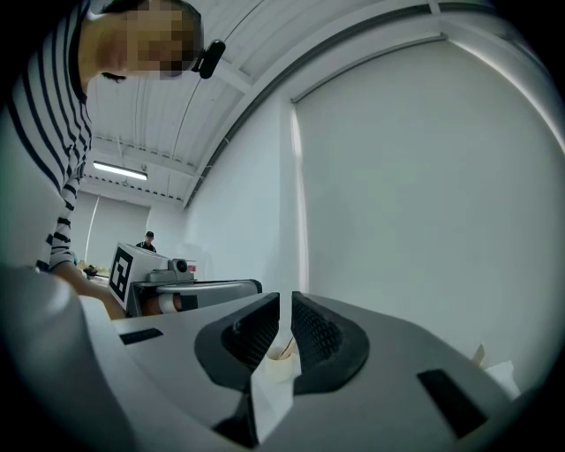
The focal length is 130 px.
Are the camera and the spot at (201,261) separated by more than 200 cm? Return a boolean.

false

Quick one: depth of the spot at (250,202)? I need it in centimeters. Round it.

75 cm

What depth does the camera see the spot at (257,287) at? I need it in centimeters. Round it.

13 cm

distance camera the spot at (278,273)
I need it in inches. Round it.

19 in

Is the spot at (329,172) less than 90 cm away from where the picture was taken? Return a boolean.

true

